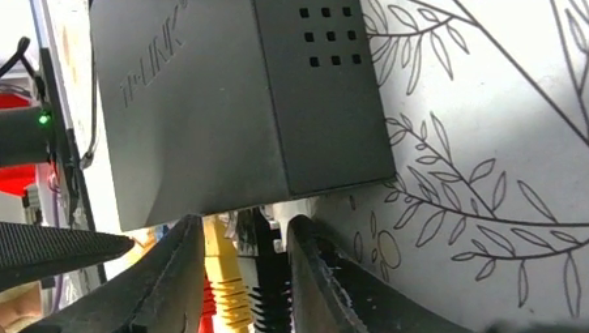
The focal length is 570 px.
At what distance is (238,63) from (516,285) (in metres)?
0.07

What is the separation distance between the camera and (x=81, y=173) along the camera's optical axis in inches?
20.79

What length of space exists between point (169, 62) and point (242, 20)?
0.05 meters

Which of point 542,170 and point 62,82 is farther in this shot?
point 62,82

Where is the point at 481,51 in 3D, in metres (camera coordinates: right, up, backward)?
(0.030, 0.019, -0.093)

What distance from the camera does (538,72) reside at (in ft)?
0.28

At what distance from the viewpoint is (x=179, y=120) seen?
0.502 ft

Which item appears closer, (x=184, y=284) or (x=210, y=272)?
(x=184, y=284)

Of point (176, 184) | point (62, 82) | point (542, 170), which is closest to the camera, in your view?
point (542, 170)

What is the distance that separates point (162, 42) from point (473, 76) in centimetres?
9.3

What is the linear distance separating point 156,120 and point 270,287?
0.209 feet

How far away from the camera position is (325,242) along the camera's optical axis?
11.8cm

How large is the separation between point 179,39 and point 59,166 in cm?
48.2

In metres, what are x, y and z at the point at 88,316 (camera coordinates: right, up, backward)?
(-0.029, -0.021, -0.078)

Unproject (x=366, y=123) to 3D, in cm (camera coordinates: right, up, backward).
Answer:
(1.4, 0.9, -11.4)

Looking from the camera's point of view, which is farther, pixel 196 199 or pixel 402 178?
pixel 196 199

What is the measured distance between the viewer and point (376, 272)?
0.416ft

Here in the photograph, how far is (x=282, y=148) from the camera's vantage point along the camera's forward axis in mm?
106

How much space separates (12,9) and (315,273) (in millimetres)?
853

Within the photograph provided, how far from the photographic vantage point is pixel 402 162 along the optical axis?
11.4 cm

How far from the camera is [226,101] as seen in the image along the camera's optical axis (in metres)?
0.12

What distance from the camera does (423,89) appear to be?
0.347 feet

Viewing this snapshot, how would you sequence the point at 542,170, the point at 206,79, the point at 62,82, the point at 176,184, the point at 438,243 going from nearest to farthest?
the point at 542,170, the point at 438,243, the point at 206,79, the point at 176,184, the point at 62,82
